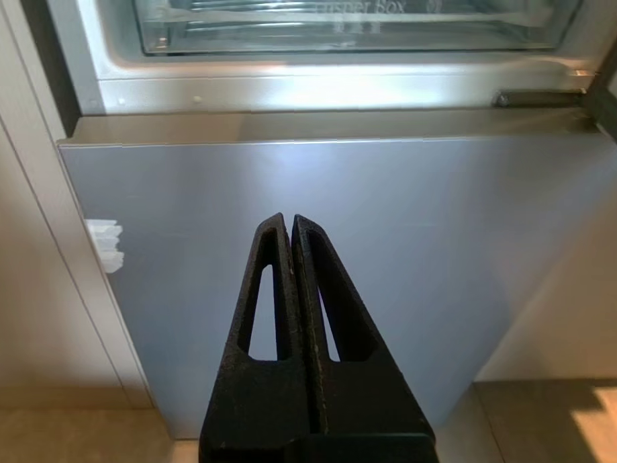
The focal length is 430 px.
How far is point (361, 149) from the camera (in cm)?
44.1
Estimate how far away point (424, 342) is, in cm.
70.5
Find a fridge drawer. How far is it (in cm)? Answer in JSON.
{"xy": [352, 33], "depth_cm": 45.6}
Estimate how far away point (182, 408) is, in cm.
85.5
